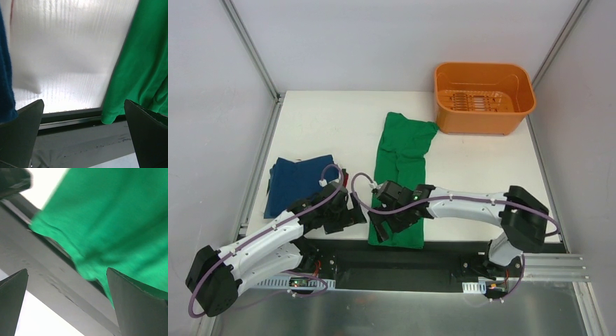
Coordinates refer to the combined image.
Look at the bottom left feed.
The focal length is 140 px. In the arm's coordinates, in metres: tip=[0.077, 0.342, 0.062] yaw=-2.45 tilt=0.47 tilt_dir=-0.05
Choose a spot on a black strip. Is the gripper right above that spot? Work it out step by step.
Black strip: pixel (46, 274)
Where the gripper would land: (81, 248)
Offset right in the picture ≈ -0.058 m
Offset up in the picture ≈ -0.062 m
Picture right, in the arm's axes = (cos(yaw), sin(yaw)) = (cos(-2.45), sin(-2.45)) = (-0.770, -0.638)
Picture up, in the arm's axes = (-sin(yaw), cos(yaw)) = (0.638, -0.770)
Move = offset right × picture right + offset up × picture up = -0.058 × (-0.770, -0.638) + (-0.062) × (0.638, -0.770) = (0.005, 0.085) m
New position = tip + move = (0.077, 0.342) + (0.005, 0.085) = (0.082, 0.427) m
Distance to move = √(0.005² + 0.085²) = 0.085 m
Lined up (within 0.02 m)? 0.085 ≥ 0.02, so no
